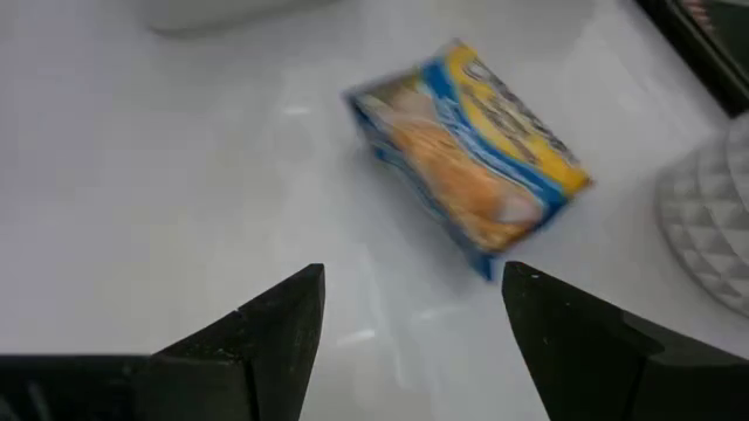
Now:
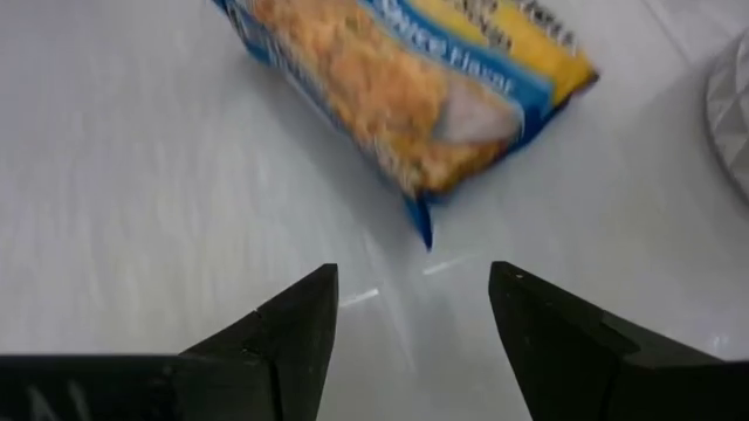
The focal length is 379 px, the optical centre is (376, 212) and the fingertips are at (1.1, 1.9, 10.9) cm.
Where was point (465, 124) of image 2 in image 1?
[512, 211]
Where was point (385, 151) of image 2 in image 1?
[468, 226]
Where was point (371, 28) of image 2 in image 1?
[456, 148]
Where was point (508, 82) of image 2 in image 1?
[537, 186]
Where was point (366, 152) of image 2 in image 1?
[455, 225]
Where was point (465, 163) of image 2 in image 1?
[514, 235]
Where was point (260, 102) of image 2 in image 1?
[371, 183]
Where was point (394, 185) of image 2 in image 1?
[471, 247]
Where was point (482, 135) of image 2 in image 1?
[522, 218]
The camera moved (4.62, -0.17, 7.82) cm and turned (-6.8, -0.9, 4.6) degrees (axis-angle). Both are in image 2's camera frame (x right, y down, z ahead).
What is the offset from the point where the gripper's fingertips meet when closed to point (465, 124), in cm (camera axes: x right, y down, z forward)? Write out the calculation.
Match in image 1: (512, 211)
Lens distortion: small
Corrected for the turn = (512, 211) rotated by (6.8, 0.9, -4.6) degrees = (518, 154)
Shift in x = 518 - 465 = 53 px
Pixels from centre = 518 - 376 = 142 px
Depth = (focal length × move right - pixels from centre × move ahead) / shift = (379 × 4.62 - 142 × 7.82) / 53 = (1750.98 - 1110.44) / 53 = 640.54 / 53 = 12.1 cm
Right of the camera = (x - centre x) × depth / focal length = (465 - 376) × 12.1 / 379 = 2.8 cm
Down from the camera = (y - centre y) × depth / focal length = (124 - 212) × 12.1 / 379 = -2.8 cm
From the fingertips = (right, down, depth) - fingertips = (2.8, -2.8, 12.1) - (1.1, 1.9, 10.9) = (1.7, -4.7, 1.2) cm
Is that point where the fingertips would close? no
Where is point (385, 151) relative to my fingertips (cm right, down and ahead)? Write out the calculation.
Match in image 1: (468, 226)
Lens distortion: small
Corrected for the turn = (468, 226) rotated by (6.8, 0.9, -4.6) degrees = (474, 173)
Shift in x = 474 - 385 = 89 px
Pixels from centre = 474 - 376 = 98 px
Depth = (focal length × move right - pixels from centre × move ahead) / shift = (379 × 4.62 - 98 × 7.82) / 89 = (1750.98 - 766.36) / 89 = 984.62 / 89 = 11.1 cm
Right of the camera = (x - centre x) × depth / focal length = (385 - 376) × 11.1 / 379 = 0.3 cm
Down from the camera = (y - centre y) × depth / focal length = (151 - 212) × 11.1 / 379 = -1.8 cm
From the fingertips = (right, down, depth) - fingertips = (0.3, -1.8, 11.1) - (1.1, 1.9, 10.9) = (-0.8, -3.7, 0.2) cm
Is that point where the fingertips would close? no
